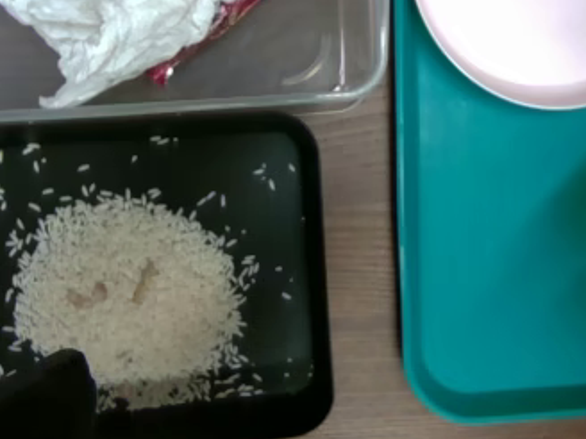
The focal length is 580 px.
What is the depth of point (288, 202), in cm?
36.2
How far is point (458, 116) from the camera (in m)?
0.372
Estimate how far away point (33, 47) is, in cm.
33.8
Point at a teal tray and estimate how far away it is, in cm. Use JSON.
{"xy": [536, 263], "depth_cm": 38.5}
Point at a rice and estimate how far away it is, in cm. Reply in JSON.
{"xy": [150, 322], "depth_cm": 35.4}
